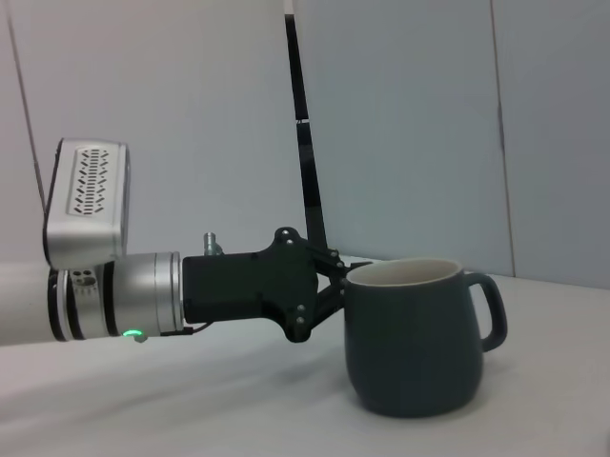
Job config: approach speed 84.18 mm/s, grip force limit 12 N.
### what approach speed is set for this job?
84.18 mm/s

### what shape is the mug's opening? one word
round

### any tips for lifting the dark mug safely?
grip gently, keep it upright

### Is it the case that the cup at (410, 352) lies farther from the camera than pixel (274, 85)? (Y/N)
N

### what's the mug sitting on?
a plain, pale flat surface

